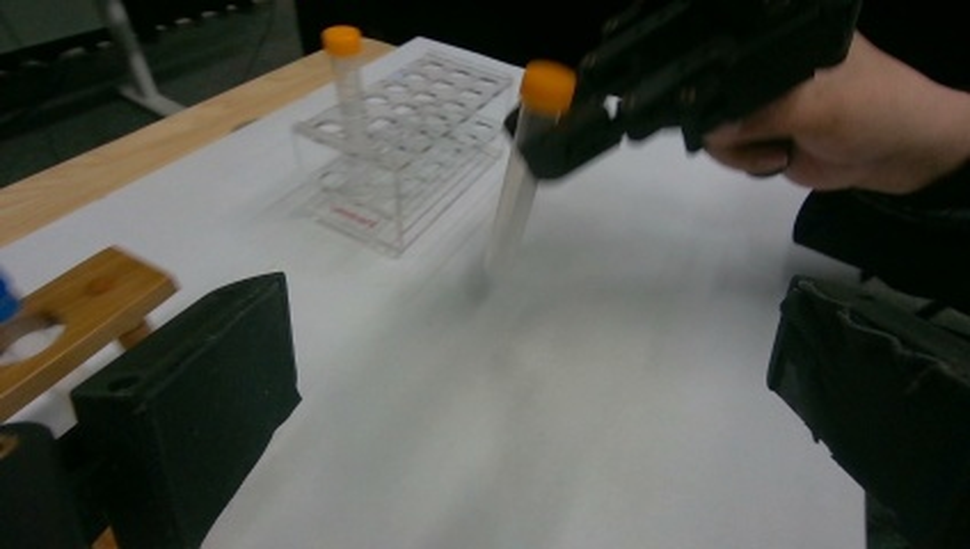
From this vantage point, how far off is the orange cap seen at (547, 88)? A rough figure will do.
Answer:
19 cm.
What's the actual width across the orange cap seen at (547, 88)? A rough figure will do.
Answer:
2 cm.
